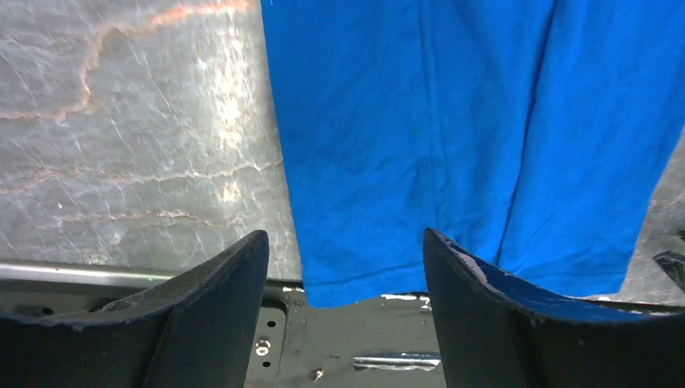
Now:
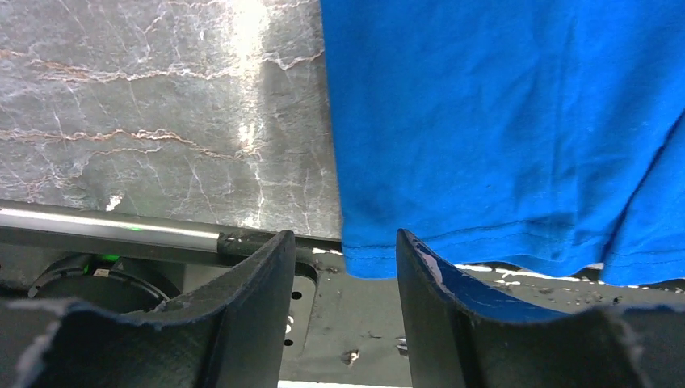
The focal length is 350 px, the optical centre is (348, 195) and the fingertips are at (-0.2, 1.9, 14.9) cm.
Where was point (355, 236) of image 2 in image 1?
[312, 277]
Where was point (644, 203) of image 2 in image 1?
[509, 243]
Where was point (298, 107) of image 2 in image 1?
[268, 192]
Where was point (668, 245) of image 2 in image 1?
[535, 272]
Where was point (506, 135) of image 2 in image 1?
[406, 203]
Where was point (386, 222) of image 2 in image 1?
[333, 265]
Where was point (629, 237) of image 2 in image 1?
[506, 267]
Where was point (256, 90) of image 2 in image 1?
[240, 183]
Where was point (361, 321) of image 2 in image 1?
[322, 344]
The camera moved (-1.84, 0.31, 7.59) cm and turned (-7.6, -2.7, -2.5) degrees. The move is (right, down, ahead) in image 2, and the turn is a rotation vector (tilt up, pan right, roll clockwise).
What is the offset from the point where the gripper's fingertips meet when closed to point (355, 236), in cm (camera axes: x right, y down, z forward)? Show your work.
Same point in image 1: (312, 277)
Lens distortion: small
Without the rotation = (312, 277) rotated by (7.6, 2.7, 2.5) degrees = (327, 228)
Shift in x = 327 - 355 = -28 px
Pixels from centre = 327 - 348 = -21 px
Depth = (focal length · move right - pixels from centre · move ahead) / shift = (350 · (-1.84) - (-21) · 7.59) / (-28) = (-644 - (-159.39)) / (-28) = -484.61 / (-28) = 17.3 cm
Right of the camera = (x - centre x) · depth / focal length = (355 - 348) · 17.3 / 350 = 0.3 cm
Down from the camera = (y - centre y) · depth / focal length = (236 - 195) · 17.3 / 350 = 2.0 cm
From the fingertips = (right, down, depth) - fingertips = (0.3, 2.0, 17.3) - (-0.2, 1.9, 14.9) = (0.5, 0.1, 2.4) cm
If I closed now, would that point be between the fingertips? no
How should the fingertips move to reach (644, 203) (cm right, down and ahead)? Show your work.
Same point in image 1: (509, 243)
Lens distortion: small
Without the rotation = (509, 243) rotated by (7.6, 2.7, 2.5) degrees = (526, 204)
Shift in x = 526 - 644 = -118 px
Pixels from centre = 526 - 348 = 178 px
Depth = (focal length · move right - pixels from centre · move ahead) / shift = (350 · (-1.84) - 178 · 7.59) / (-118) = (-644 - 1351.02) / (-118) = -1995.02 / (-118) = 16.9 cm
Right of the camera ≈ 14.5 cm
Down from the camera ≈ 0.4 cm
From the fingertips = (right, down, depth) - fingertips = (14.5, 0.4, 16.9) - (-0.2, 1.9, 14.9) = (14.7, -1.5, 2.0) cm
If I closed now, would that point be between the fingertips? no
